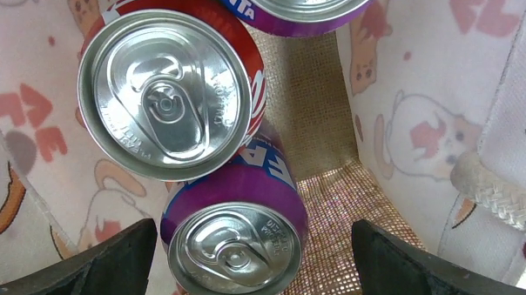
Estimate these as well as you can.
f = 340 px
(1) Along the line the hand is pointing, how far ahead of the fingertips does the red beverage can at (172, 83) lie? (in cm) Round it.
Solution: About 1 cm.
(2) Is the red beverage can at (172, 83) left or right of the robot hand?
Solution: Left.
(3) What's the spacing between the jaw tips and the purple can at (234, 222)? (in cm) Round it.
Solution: About 2 cm.
